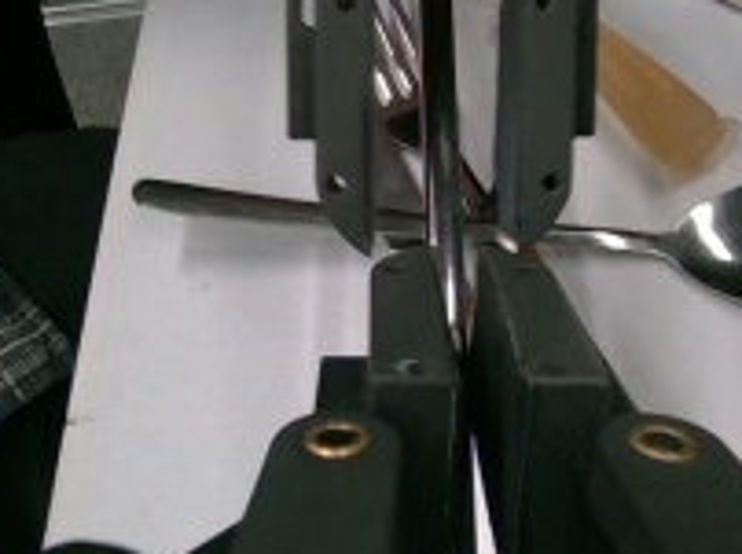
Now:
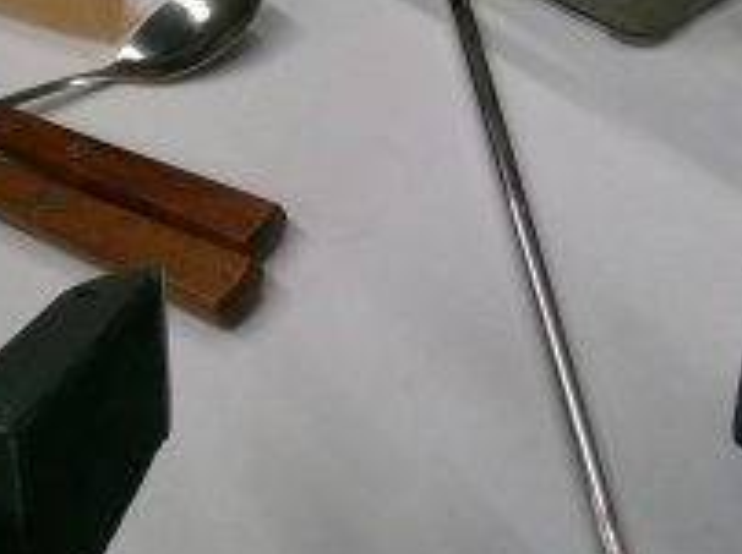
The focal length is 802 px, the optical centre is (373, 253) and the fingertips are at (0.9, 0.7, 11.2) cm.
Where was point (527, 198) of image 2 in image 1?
out of view
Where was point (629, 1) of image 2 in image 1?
out of view
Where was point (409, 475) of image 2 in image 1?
out of view
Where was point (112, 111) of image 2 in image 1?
[636, 302]
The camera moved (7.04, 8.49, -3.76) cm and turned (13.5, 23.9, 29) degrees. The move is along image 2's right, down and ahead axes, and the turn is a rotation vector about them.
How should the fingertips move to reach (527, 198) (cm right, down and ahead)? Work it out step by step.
In image 1: out of view, so can't triangulate
Depth: about 19.3 cm
Right of the camera = (x - centre x) * depth / focal length = (527 - 373) * 19.3 / 802 = 3.7 cm
Down from the camera = (y - centre y) * depth / focal length = (198 - 253) * 19.3 / 802 = -1.3 cm
Offset = (right, down, depth) - fingertips = (3.7, -1.3, 19.3) - (0.9, 0.7, 11.2) = (2.8, -2.0, 8.1) cm
Between the fingers? no
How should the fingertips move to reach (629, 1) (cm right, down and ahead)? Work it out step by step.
In image 1: out of view, so can't triangulate
Depth: about 22.1 cm
Right of the camera = (x - centre x) * depth / focal length = (629 - 373) * 22.1 / 802 = 7.1 cm
Down from the camera = (y - centre y) * depth / focal length = (1 - 253) * 22.1 / 802 = -6.9 cm
Offset = (right, down, depth) - fingertips = (7.1, -6.9, 22.1) - (0.9, 0.7, 11.2) = (6.2, -7.6, 10.9) cm
Between the fingers? no
